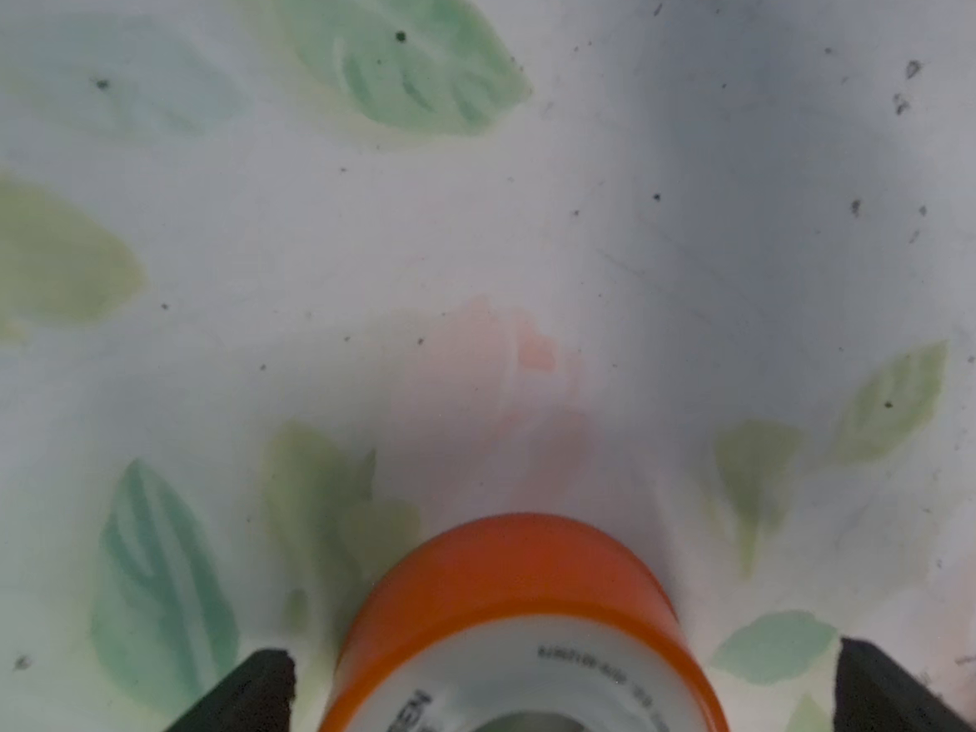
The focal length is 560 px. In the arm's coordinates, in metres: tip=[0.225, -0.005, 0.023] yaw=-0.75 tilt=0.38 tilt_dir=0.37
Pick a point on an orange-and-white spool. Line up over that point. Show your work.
Orange-and-white spool: at (520, 618)
Going straight down, the gripper lands at: (560, 653)
Error right in the picture ≈ -0.007 m
Error up in the picture ≈ 0.011 m
Picture right, in the arm's axes = (cos(yaw), sin(yaw)) = (cos(-0.75), sin(-0.75)) = (0.732, -0.682)
Picture up, in the arm's axes = (-sin(yaw), cos(yaw)) = (0.682, 0.732)
Move = error right * picture right + error up * picture up = -0.007 * (0.732, -0.682) + 0.011 * (0.682, 0.732) = (0.002, 0.013) m
Goal = tip + move = (0.225, -0.005) + (0.002, 0.013) = (0.227, 0.008) m
Distance to move = sqrt(0.002^2 + 0.013^2) = 0.013 m
Already lined up (within 0.02 m)? 0.013 < 0.02, so yes
